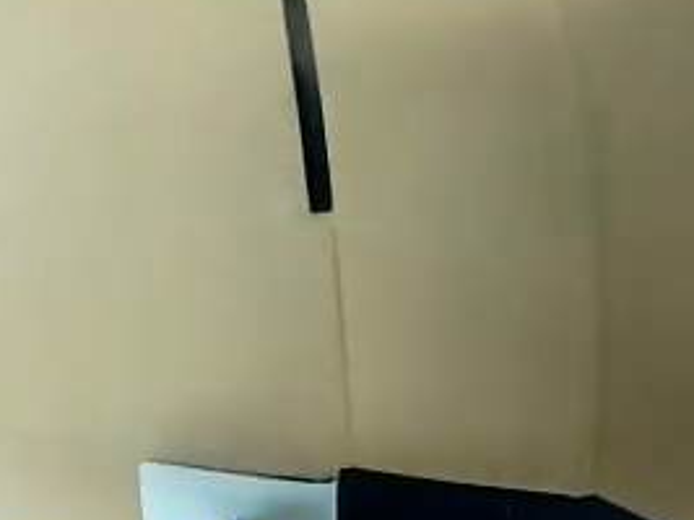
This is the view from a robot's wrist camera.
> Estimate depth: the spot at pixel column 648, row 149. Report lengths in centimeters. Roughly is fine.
8
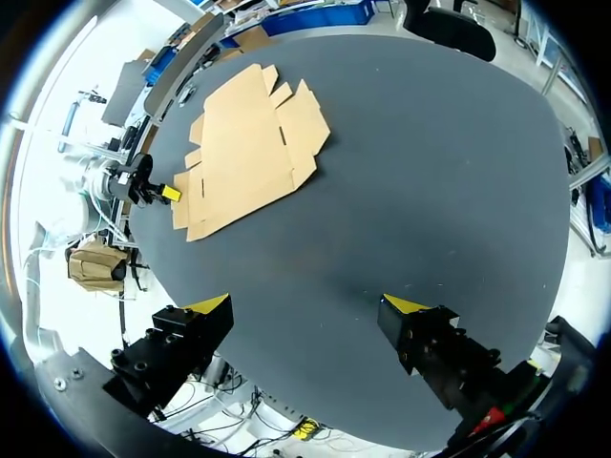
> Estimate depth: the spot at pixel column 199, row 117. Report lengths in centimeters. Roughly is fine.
43
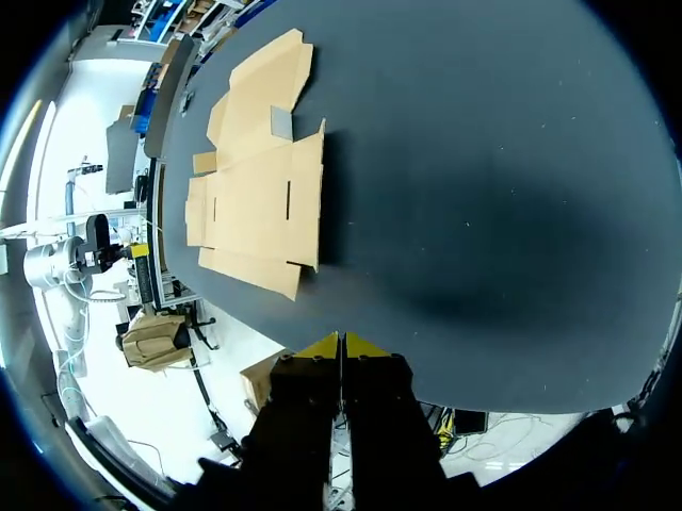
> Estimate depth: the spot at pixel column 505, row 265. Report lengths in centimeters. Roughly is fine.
13
